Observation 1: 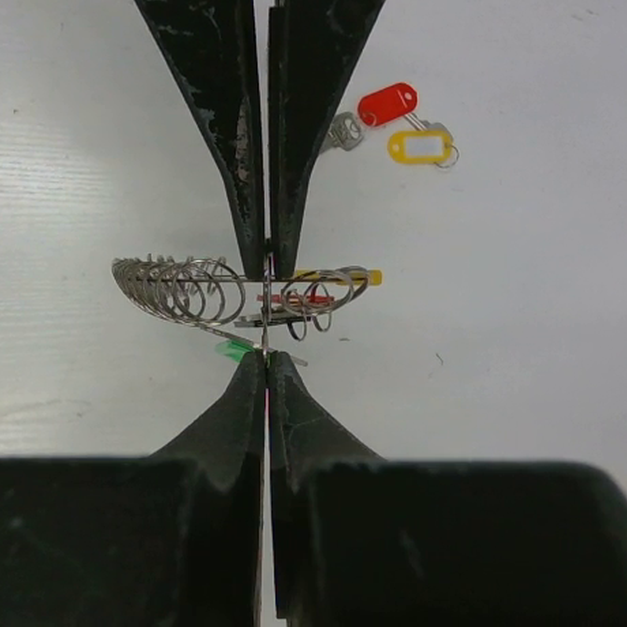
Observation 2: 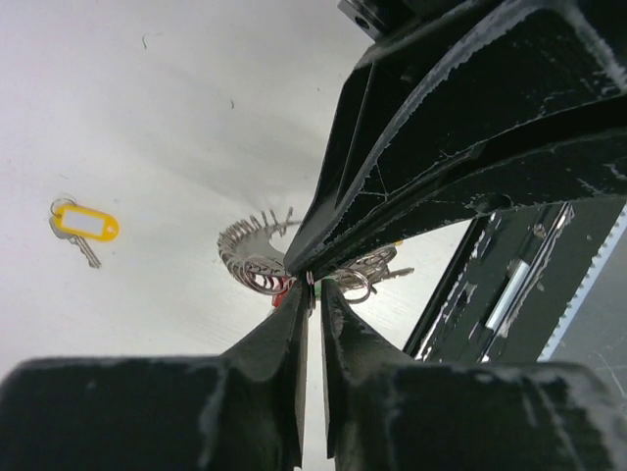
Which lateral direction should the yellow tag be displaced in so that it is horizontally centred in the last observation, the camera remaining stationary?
Right.
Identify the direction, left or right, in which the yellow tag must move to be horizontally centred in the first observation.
Left.
